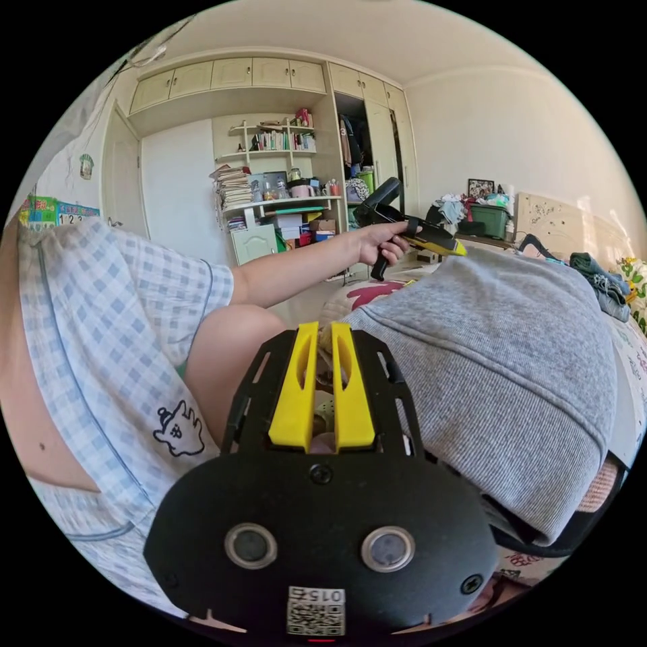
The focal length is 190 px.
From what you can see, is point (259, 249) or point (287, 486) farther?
point (259, 249)

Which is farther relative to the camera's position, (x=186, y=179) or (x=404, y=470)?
(x=186, y=179)

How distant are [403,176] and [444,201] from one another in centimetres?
80.2

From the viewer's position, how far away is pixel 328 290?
1855 mm

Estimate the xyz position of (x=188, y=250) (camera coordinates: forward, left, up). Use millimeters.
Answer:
(1783, 1549, 883)

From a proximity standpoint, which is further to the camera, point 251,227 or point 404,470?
point 251,227

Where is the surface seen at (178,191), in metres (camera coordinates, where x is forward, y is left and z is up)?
(1.409, 1.573, 1.483)

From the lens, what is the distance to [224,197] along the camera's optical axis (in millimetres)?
1388

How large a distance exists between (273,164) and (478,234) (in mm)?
2459

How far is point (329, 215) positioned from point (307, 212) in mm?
258

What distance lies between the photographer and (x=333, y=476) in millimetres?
43

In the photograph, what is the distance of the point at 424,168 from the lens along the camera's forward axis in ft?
6.132

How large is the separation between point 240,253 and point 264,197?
625 mm

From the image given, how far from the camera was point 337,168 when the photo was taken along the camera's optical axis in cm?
169.0

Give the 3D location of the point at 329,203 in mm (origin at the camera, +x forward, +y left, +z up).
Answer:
(1857, -95, 1371)

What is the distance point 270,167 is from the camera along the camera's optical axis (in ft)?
5.858

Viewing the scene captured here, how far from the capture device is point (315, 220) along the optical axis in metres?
2.020

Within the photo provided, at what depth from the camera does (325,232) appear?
78.22 inches

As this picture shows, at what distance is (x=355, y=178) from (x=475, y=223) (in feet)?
4.737

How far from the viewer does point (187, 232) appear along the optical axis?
168.9 cm

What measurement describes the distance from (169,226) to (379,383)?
2.530 metres
